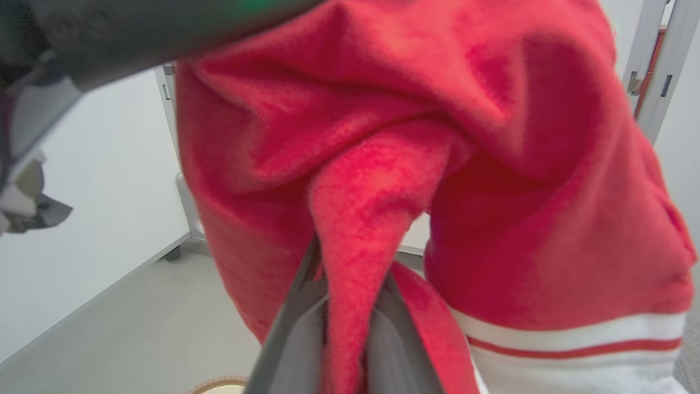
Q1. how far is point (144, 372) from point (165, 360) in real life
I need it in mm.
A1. 42

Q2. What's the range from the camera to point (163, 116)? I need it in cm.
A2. 83.8

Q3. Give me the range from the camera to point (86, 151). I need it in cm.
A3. 67.8

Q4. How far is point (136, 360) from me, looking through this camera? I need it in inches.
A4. 27.2

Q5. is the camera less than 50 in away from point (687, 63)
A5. yep

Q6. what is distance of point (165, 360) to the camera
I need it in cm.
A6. 69.3

